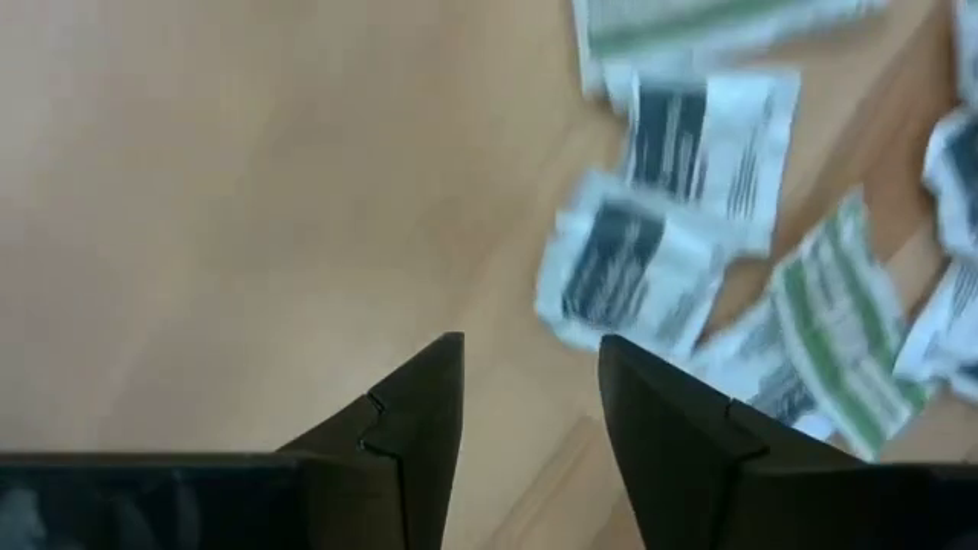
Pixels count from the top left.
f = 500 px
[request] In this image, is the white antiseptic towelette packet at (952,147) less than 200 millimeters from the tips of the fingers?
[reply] yes
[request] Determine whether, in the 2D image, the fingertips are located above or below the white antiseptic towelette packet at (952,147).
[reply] below
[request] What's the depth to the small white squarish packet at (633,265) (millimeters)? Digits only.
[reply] 147
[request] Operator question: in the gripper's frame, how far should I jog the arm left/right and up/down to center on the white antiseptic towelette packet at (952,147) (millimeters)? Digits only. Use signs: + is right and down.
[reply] [125, -43]
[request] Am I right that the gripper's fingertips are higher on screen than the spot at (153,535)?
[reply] yes
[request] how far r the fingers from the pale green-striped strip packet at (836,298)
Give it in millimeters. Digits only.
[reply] 108
